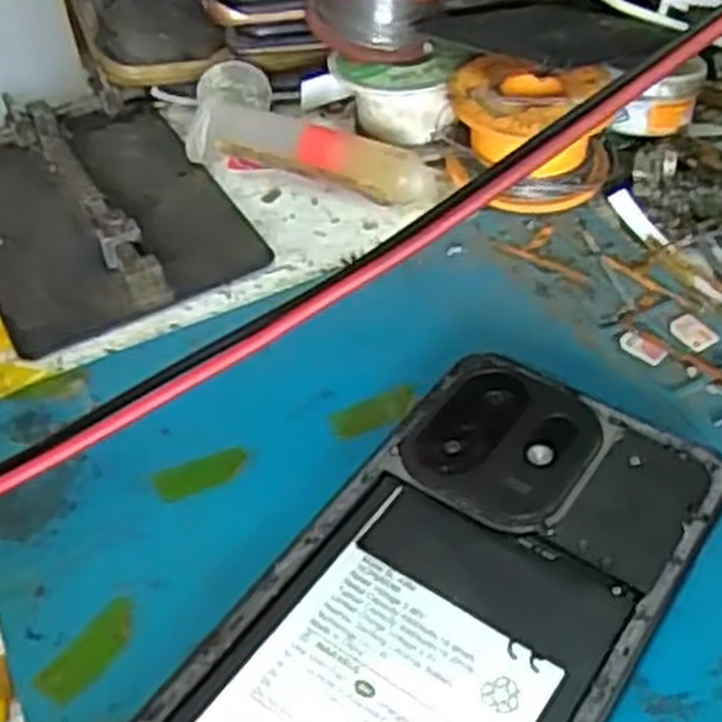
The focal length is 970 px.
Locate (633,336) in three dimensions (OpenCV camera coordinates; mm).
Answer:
(76, -7, 266)

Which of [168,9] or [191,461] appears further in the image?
[168,9]

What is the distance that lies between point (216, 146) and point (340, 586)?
0.178 meters

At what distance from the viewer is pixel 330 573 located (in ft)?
0.691

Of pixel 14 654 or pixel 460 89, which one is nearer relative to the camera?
pixel 14 654

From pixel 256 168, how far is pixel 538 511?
0.572 ft

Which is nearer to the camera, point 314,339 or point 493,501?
point 493,501

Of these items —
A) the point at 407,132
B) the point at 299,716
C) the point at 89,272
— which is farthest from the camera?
the point at 407,132

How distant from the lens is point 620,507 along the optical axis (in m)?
0.219

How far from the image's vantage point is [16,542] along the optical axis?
0.234m

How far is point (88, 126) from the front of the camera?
1.195ft

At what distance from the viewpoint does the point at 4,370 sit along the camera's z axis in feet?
0.894

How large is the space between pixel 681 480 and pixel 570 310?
0.070m

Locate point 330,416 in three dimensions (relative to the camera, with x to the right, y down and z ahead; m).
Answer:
(-0.007, 0.014, 0.253)

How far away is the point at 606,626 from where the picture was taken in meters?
0.198

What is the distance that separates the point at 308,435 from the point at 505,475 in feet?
0.176

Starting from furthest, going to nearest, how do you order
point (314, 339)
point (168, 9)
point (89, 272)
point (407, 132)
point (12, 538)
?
point (168, 9), point (407, 132), point (89, 272), point (314, 339), point (12, 538)

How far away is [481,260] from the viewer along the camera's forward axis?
0.292 metres

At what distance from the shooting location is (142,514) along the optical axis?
9.32 inches

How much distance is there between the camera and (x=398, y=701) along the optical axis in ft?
0.626

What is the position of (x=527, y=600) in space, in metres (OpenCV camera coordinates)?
(0.035, 0.050, 0.204)

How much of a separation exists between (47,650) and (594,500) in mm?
123

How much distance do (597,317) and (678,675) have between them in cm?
10.9
